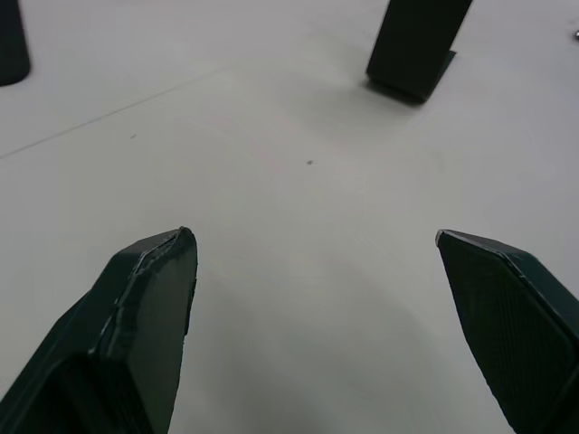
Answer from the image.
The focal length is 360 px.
**Question:** At what distance from the camera does the point at (350, 99) appear? Report lengths in mm. Return JSON.
**Answer:** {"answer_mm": 272}

**Question:** What is the distance between the camera and the point at (312, 155)? Report lengths in mm. Return JSON.
**Answer:** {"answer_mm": 228}

**Question:** How big is the depth gap between the point at (374, 94) and the point at (501, 262)? Report lengths in mm. Return JSON.
**Answer:** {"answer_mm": 208}

**Question:** How far is the point at (403, 110) from where the picture was taken? Report lengths in mm. Return JSON.
**Answer:** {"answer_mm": 269}

**Question:** Compute the norm of the vector from the point at (374, 94) to the point at (501, 262). Report lengths in mm. Return JSON.
**Answer:** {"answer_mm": 234}

